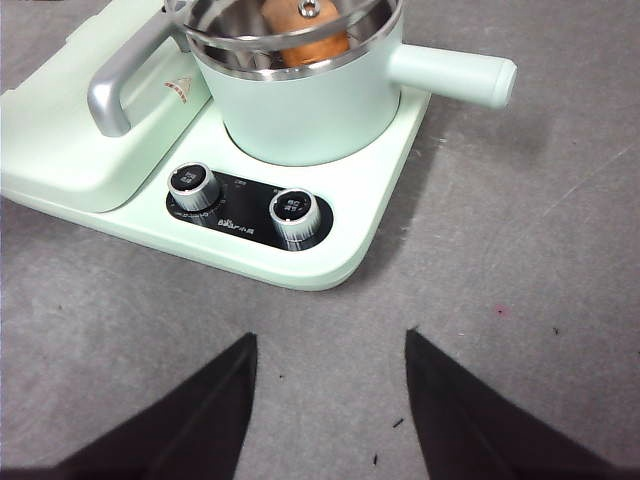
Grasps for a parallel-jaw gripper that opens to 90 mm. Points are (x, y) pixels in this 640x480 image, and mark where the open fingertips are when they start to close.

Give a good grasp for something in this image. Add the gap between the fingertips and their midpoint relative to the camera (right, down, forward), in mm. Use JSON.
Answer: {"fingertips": [[259, 229], [333, 208]], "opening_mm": 54, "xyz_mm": [-22, -14, 318]}

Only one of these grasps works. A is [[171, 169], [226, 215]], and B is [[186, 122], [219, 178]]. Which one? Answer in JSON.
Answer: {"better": "A", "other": "finger_hits_object"}

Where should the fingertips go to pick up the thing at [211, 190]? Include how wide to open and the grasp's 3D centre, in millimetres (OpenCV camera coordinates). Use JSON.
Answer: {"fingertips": [[176, 163], [214, 227]], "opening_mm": 78, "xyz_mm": [-101, -34, 342]}

